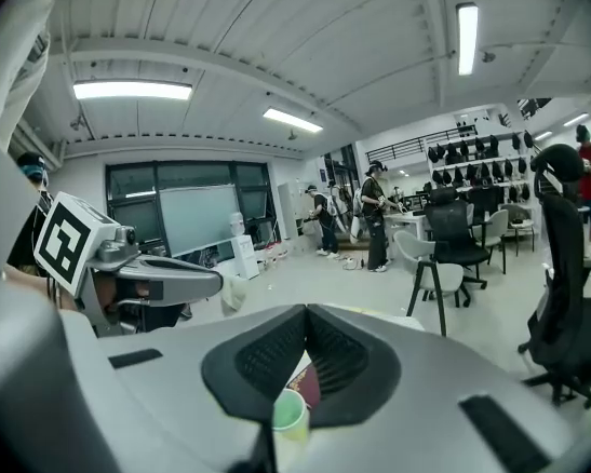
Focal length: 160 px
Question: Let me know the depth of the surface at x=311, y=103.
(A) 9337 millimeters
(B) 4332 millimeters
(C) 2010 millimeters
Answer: (C)

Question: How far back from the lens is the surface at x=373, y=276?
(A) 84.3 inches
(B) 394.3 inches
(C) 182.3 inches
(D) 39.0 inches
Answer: (A)

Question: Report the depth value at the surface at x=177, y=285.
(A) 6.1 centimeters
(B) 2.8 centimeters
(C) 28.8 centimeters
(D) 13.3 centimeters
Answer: (D)

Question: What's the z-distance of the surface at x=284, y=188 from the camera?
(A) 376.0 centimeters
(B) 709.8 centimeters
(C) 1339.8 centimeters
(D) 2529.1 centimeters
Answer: (A)

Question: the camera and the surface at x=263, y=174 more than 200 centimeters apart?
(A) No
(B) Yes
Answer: (B)

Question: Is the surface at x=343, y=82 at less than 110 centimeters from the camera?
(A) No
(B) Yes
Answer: (A)

